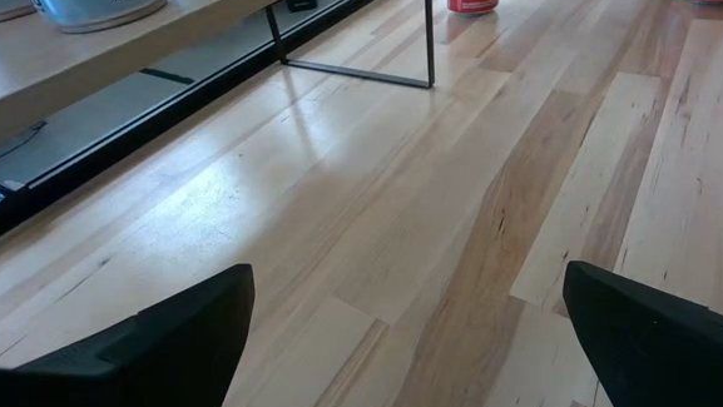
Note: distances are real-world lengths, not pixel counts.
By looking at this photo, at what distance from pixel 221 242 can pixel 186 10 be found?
15.2 cm

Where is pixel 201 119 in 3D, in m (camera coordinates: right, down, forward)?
(-0.166, -0.087, 0.425)

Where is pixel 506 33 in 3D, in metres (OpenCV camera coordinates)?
(0.170, -0.199, 0.472)

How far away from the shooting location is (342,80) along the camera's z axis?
44.5 centimetres

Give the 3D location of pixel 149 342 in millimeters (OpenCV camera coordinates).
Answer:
(-34, 23, 66)

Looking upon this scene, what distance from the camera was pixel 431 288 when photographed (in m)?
0.230

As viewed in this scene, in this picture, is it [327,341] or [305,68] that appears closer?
[327,341]

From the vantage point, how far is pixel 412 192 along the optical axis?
11.54 inches

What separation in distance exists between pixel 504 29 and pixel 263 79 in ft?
0.953

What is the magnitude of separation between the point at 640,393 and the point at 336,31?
559mm

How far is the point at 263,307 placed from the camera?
0.239 metres

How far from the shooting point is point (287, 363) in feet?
0.689

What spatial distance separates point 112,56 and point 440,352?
0.196 meters

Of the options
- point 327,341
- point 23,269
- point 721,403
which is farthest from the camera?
point 23,269

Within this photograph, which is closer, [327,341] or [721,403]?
[721,403]

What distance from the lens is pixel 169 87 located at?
1.485 feet

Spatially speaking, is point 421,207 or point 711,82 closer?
point 421,207

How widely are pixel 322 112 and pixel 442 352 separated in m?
0.269

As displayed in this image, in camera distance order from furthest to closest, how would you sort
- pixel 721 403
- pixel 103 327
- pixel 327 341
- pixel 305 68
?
1. pixel 305 68
2. pixel 103 327
3. pixel 327 341
4. pixel 721 403

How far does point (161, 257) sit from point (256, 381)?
0.417ft

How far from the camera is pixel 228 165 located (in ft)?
1.162

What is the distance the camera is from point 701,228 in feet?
0.755

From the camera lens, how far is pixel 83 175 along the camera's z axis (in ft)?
1.204
